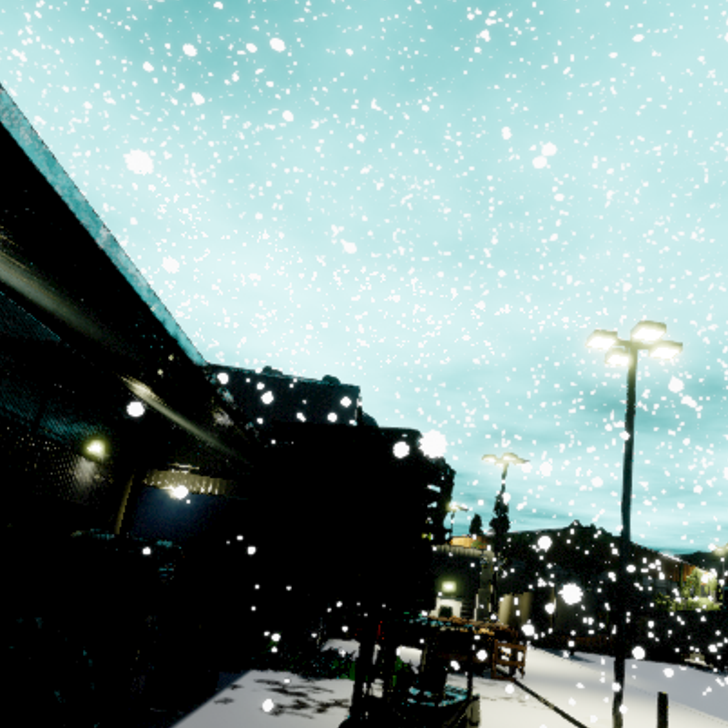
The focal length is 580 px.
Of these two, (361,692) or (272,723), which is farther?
(272,723)

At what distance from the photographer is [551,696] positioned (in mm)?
15581

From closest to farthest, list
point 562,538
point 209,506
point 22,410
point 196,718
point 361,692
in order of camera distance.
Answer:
1. point 361,692
2. point 196,718
3. point 22,410
4. point 209,506
5. point 562,538

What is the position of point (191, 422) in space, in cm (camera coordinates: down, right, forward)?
(190, -493, 1736)

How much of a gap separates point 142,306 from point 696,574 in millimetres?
54571

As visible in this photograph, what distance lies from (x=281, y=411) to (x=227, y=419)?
37.4ft

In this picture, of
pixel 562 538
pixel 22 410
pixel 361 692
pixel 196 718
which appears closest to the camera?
pixel 361 692

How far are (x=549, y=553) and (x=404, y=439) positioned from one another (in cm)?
4655

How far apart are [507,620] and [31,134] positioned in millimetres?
45776

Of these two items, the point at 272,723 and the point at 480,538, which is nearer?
the point at 272,723

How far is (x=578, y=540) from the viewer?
48020 millimetres

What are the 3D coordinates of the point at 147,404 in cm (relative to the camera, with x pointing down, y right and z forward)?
(163, -724, 2061)

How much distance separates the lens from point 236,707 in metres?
11.0

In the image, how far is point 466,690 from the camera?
868cm

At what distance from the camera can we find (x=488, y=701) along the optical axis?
47.4 ft

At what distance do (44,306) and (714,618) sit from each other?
136 ft

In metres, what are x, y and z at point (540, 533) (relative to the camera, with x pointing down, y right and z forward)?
(15.32, 15.73, 48.45)

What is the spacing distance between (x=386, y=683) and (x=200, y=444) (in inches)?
657

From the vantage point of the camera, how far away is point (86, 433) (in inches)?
719

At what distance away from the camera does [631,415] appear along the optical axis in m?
14.6

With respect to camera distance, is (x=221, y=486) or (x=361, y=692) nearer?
(x=361, y=692)

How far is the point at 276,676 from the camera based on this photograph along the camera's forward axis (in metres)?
14.8

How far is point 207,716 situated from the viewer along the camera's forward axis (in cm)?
1011
